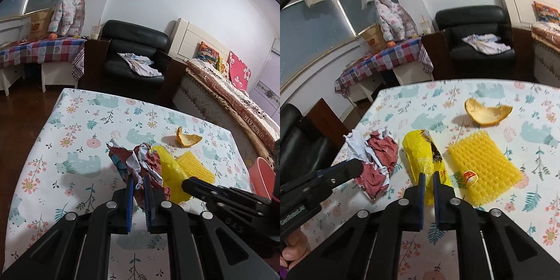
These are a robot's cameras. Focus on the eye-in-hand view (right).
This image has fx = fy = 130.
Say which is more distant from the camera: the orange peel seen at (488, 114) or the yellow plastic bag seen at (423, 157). The orange peel is deeper.
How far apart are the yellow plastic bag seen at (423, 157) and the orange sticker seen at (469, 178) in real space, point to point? Best guess: 5.3 centimetres.
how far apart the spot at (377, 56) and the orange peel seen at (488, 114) Roughly 130.7 centimetres.
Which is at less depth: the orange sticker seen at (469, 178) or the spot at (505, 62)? That's the orange sticker seen at (469, 178).
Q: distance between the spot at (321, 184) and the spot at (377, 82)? Looks like 190.9 centimetres.
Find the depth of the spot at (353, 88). Somewhere near 152.3 centimetres.
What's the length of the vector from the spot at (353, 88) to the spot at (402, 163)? I get 174.8 centimetres.
